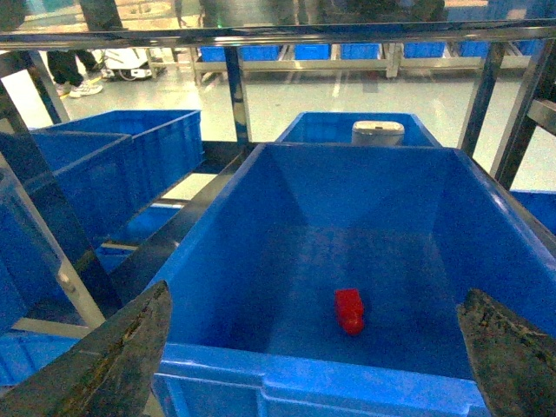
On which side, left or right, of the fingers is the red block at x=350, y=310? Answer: right
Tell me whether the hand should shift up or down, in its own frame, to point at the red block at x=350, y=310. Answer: down
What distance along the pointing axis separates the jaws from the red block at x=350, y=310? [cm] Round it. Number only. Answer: 25
